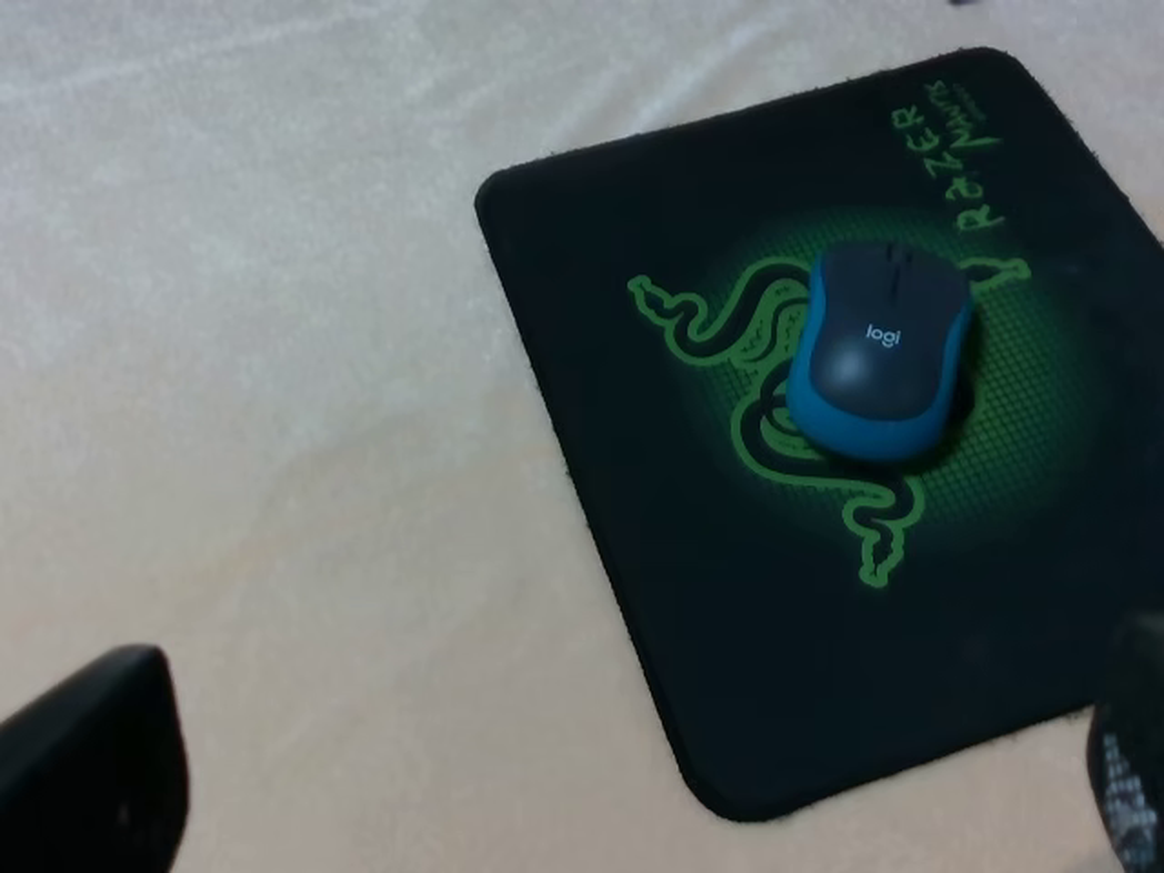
Operator: At which pixel can you see the mouse, and how far away, in m? Don't guess: give "unknown" if it isn't shown.
Robot: (x=883, y=348), 0.368 m
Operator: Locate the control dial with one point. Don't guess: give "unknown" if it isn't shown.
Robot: unknown
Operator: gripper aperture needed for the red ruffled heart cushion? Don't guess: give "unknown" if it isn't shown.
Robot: unknown
